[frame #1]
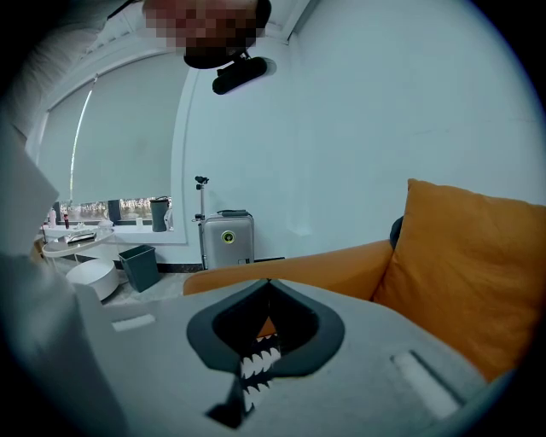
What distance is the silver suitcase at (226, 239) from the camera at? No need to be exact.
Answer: About 74 cm.
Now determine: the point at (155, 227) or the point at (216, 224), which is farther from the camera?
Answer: The point at (155, 227) is the farther one.
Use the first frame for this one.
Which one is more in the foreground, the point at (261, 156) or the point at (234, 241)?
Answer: The point at (234, 241) is the nearer one.
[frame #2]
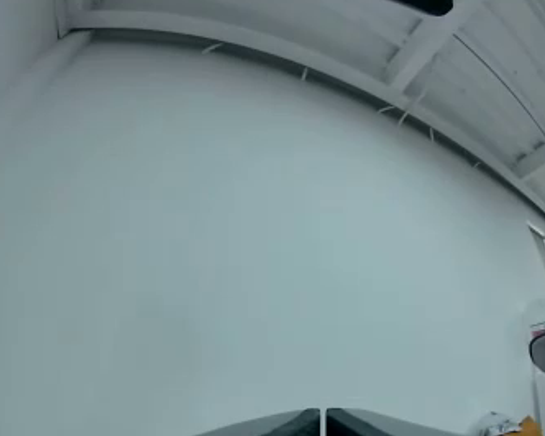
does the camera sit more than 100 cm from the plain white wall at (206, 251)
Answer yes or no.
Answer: no
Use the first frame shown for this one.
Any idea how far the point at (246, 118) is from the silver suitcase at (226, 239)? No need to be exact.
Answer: Roughly 96 cm in a straight line.
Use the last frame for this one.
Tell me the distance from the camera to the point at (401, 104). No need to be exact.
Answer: 151 cm from the camera.
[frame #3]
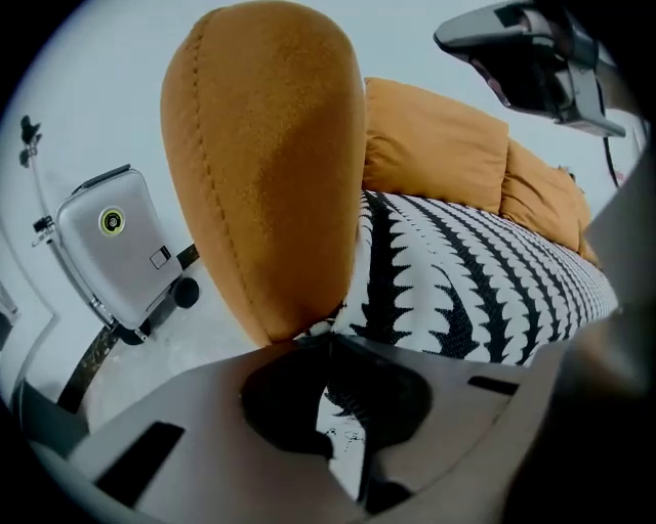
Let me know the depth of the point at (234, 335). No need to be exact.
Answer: That's 44 cm.
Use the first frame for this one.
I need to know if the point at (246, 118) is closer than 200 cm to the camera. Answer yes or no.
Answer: yes
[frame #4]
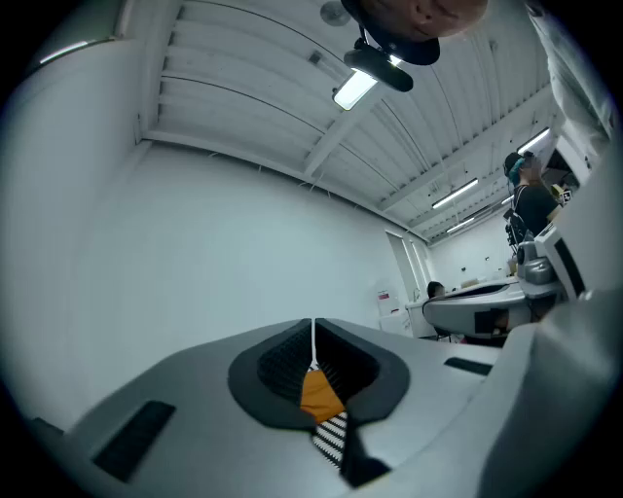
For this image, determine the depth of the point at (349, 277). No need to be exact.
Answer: Approximately 164 cm.
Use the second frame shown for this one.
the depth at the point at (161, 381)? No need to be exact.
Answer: About 47 cm.
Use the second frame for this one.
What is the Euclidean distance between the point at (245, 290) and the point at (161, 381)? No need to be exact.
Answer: 31 cm
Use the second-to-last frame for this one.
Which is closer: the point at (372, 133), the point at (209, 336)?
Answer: The point at (372, 133), it seems.
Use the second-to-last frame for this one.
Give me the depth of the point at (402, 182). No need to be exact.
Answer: Somewhere near 38 cm.
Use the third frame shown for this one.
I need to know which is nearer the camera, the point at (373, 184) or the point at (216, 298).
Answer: The point at (373, 184) is closest.
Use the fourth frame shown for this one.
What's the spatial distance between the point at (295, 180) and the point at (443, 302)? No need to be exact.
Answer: They're about 193 cm apart.
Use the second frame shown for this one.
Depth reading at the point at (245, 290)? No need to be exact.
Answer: Its depth is about 64 cm.
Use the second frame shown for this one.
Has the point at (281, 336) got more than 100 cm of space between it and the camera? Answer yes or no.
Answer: no
